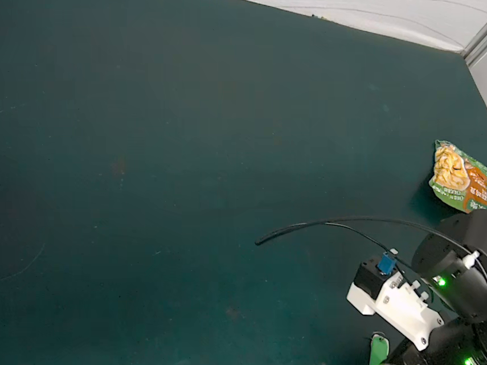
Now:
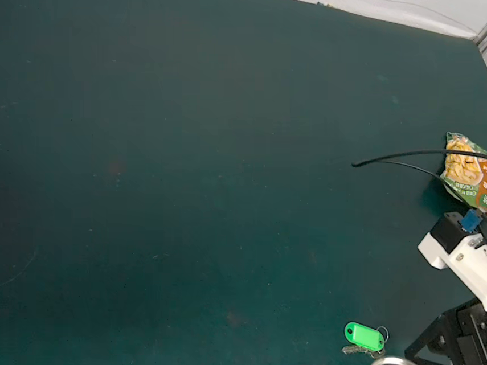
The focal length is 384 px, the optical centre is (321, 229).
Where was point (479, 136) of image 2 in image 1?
[466, 144]
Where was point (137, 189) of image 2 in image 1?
[140, 188]
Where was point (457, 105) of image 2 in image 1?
[445, 115]
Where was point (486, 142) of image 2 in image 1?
[473, 150]
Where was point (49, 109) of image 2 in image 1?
[56, 111]
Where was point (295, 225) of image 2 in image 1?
[291, 226]
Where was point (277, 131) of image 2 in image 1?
[274, 136]
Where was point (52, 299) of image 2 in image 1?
[59, 292]
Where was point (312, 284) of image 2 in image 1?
[307, 282]
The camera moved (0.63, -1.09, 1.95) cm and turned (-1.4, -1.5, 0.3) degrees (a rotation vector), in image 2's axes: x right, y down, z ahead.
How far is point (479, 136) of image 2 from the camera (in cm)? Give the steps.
Match in image 1: (466, 144)
Lens distortion: small, but non-square pixels can throw off triangulation
Estimated depth ≈ 69.0 cm
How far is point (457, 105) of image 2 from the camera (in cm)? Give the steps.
Match in image 1: (445, 115)
Lens distortion: small, but non-square pixels can throw off triangulation
Estimated depth ≈ 70.2 cm
